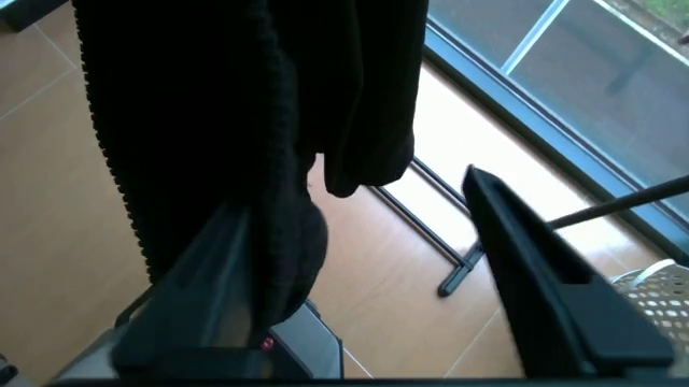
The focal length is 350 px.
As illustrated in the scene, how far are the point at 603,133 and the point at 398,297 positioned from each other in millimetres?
879

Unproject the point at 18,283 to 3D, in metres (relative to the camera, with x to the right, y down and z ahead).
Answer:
(-1.003, 0.276, 1.081)

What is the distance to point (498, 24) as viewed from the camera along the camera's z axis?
3.762 ft

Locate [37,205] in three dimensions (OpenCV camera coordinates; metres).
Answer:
(-1.005, 0.037, 1.147)

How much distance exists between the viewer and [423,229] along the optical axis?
3.842ft

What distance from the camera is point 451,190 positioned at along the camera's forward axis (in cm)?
120.8

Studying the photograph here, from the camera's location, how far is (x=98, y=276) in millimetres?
1100

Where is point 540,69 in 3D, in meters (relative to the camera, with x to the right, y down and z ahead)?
(0.670, -0.421, 1.159)

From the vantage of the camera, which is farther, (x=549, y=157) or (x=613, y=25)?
(x=549, y=157)

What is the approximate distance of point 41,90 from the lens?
1.258 metres

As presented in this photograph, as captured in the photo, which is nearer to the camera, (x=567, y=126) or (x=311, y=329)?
(x=311, y=329)

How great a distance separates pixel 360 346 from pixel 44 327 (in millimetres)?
961

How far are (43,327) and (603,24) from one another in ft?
5.986

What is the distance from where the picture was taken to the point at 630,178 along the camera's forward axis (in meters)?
1.192

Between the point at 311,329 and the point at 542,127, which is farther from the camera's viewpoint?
the point at 542,127

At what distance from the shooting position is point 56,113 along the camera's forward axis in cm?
123.9

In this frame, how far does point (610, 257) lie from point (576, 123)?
48.0 centimetres

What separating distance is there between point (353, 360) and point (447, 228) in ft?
1.711

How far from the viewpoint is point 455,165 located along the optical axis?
4.074ft

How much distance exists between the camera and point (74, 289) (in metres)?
1.085

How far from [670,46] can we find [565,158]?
1.432ft
